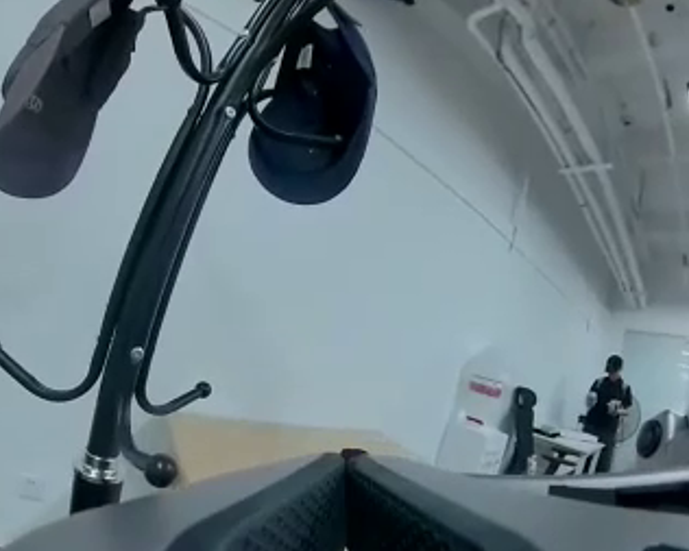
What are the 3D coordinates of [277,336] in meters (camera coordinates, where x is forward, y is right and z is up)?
(1.267, -0.261, -0.239)

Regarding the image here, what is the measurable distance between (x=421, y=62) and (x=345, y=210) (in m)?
1.124

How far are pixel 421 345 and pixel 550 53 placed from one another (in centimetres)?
207.0

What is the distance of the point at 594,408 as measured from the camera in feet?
9.301

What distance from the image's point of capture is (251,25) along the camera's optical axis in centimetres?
32.3

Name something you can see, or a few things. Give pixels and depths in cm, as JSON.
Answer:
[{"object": "dark blue cap", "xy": [312, 114], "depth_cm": 42.5}, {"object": "rack", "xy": [151, 245], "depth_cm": 28.3}, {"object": "grey cap", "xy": [64, 92], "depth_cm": 30.5}]

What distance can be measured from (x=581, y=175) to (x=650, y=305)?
10.645ft

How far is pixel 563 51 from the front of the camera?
1.710m

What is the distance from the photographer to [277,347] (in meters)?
1.266

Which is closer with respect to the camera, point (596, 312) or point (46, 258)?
point (46, 258)

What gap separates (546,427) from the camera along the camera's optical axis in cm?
266.1

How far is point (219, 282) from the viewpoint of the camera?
1.134 m

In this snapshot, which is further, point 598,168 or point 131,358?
point 598,168

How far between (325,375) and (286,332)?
0.916 feet

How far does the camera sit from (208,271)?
3.647ft

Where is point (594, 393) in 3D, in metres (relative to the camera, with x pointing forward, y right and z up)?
(2.894, 2.658, -1.218)

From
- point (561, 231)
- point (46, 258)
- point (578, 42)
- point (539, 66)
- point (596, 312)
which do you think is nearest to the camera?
point (46, 258)

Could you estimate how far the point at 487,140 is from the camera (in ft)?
7.032
